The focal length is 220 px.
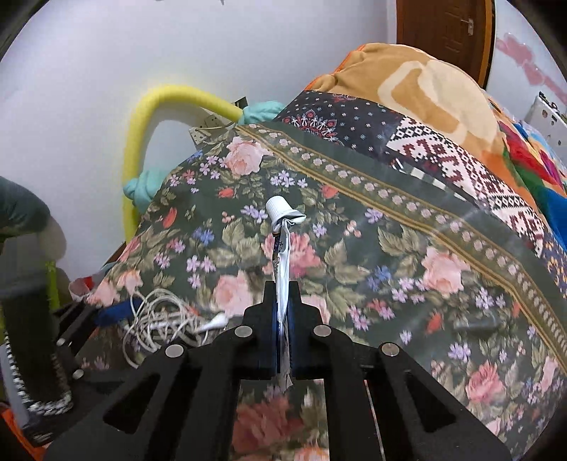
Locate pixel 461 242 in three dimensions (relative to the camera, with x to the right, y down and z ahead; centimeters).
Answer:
(19.1, 0.9, 16.5)

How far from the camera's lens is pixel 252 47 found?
2.328 ft

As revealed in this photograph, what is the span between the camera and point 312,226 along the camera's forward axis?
226mm

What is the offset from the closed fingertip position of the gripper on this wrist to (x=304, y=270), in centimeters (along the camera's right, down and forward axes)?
(2.6, -0.2, 7.7)

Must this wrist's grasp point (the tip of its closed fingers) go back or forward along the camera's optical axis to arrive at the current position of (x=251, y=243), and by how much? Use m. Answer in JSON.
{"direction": "forward", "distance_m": 0.084}

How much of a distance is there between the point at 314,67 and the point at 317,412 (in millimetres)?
1495

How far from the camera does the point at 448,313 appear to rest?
0.478 ft

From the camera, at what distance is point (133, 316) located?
168 millimetres

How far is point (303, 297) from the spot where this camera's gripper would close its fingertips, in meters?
0.06

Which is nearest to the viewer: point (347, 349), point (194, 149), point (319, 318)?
point (347, 349)

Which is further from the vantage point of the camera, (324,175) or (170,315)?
(324,175)

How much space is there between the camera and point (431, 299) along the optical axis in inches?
6.03

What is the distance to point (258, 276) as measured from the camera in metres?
0.20

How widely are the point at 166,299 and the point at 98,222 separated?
0.76m

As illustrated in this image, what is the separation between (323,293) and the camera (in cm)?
18.6

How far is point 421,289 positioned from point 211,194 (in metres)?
0.25

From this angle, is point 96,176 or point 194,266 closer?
point 194,266

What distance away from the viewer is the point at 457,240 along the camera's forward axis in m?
0.17

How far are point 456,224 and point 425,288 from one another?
0.08 metres

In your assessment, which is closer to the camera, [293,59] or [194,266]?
[194,266]

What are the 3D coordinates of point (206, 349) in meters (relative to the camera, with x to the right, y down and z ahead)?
(-0.026, 0.043, 0.071)

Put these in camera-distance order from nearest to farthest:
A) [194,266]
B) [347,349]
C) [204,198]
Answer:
[347,349], [194,266], [204,198]

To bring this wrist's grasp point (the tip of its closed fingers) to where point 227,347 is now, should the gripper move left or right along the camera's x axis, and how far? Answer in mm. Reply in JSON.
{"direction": "left", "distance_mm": 19}

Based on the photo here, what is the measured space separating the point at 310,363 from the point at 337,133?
27.7cm

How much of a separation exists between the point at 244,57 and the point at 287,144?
31.96 inches

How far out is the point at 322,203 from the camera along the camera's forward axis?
0.786 ft

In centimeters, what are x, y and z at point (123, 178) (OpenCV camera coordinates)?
(-56.0, -20.5, 63.9)
